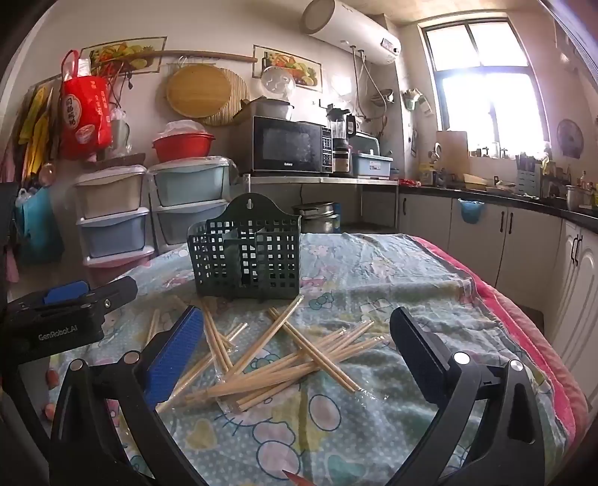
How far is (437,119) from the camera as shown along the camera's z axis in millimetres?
1591

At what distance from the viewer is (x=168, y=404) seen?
0.463 ft

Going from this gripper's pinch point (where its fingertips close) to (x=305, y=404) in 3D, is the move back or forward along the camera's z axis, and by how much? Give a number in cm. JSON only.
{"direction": "forward", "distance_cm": 2.7}

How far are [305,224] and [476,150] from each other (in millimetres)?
1686

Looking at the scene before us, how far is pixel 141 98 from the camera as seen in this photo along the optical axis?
0.82m

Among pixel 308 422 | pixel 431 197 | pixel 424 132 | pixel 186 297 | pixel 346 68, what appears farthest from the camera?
pixel 424 132

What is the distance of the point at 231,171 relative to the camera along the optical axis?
0.94 metres

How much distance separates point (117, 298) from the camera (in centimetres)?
12.2

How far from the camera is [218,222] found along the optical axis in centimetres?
39.3

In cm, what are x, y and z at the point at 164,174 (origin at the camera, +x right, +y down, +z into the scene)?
(-51.3, -27.6, 75.2)

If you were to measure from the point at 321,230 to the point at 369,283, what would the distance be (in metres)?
0.84

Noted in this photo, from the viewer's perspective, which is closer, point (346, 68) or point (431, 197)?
point (431, 197)

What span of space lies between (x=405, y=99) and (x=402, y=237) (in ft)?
5.54

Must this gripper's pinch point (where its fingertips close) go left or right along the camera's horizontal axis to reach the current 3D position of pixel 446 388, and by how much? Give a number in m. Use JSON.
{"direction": "right", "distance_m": 0.049}

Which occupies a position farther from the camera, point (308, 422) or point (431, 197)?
point (431, 197)

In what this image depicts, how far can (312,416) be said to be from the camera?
143 millimetres

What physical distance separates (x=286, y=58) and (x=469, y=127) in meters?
1.66

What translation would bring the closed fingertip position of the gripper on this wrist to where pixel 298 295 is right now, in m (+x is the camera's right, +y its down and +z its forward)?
(0.001, 0.037, 0.203)

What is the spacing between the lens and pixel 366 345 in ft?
0.74

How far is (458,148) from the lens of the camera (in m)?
1.48

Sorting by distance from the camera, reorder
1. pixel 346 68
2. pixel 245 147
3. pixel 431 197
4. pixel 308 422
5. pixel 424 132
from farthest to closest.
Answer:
1. pixel 424 132
2. pixel 346 68
3. pixel 431 197
4. pixel 245 147
5. pixel 308 422

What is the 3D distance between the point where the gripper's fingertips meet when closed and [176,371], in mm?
76

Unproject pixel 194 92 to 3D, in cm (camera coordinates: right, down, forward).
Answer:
(-55.7, -83.7, 95.8)

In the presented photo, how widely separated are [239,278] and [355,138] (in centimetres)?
148.0

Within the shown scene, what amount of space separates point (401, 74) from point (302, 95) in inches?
43.73

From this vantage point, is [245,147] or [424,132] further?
[424,132]

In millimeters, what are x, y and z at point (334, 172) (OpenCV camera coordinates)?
(209, -410, 1231)
